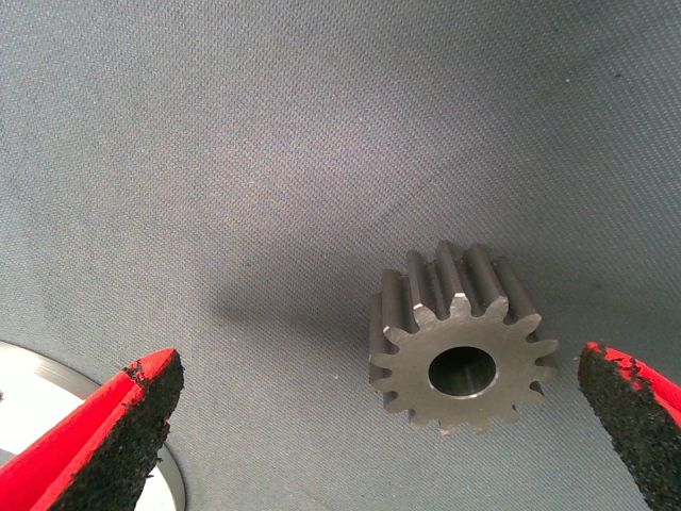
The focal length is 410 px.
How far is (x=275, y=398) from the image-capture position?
0.133 metres

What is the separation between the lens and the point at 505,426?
0.441 feet

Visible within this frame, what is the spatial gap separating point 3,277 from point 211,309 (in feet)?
0.188

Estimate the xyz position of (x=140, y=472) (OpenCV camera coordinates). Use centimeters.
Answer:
(-3.9, 4.2, 7.6)

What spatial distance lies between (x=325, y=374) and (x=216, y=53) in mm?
93

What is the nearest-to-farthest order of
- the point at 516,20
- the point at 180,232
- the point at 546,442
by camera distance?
the point at 516,20
the point at 180,232
the point at 546,442

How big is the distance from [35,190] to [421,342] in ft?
0.337

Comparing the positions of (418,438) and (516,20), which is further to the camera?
(418,438)

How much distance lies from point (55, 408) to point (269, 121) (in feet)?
0.388

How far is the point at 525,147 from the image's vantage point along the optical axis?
9.5 centimetres

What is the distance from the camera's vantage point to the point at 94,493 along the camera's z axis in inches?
2.51

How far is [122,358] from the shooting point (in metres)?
0.127

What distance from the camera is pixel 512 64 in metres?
0.088

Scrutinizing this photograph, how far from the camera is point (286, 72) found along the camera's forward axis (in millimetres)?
92

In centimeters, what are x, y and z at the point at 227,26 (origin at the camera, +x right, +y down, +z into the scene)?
(-2.6, -4.9, 8.9)

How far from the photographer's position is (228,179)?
4.08 inches

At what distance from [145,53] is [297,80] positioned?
0.114 ft

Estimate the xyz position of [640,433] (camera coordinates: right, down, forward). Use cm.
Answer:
(5.5, 3.4, 7.5)

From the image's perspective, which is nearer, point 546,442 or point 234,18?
point 234,18

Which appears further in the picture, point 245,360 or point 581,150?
point 245,360

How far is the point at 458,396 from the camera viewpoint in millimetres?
97

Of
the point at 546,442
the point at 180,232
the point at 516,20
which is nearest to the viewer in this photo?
the point at 516,20

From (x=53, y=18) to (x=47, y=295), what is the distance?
7.3 centimetres
